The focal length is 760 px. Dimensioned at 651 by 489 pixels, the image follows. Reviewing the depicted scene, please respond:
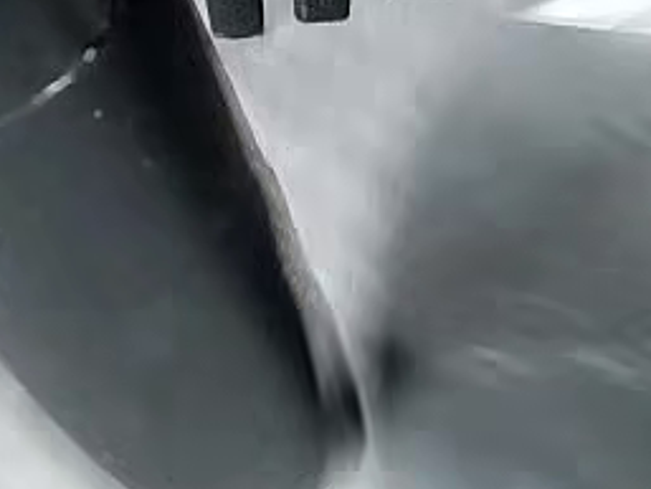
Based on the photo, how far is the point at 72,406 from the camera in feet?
0.302

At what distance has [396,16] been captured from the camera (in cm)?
65.3

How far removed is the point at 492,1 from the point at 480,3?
0.010 meters

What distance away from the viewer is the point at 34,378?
0.293 ft

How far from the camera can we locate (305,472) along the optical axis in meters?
0.117

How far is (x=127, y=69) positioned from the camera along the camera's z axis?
0.211 ft

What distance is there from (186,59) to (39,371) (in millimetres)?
40

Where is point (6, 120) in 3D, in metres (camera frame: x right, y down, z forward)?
(-0.026, -0.010, 0.060)

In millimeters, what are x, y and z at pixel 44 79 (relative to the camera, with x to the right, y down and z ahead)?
(-23, -13, 59)

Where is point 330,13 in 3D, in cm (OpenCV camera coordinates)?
(0.1, -4.8, 15.5)

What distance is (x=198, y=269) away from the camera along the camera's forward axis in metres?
0.080

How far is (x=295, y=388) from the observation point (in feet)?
0.339

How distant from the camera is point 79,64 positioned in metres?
0.061

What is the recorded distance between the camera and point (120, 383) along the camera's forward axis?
88 mm

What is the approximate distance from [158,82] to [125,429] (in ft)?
0.154

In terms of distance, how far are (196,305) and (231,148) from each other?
0.056 feet
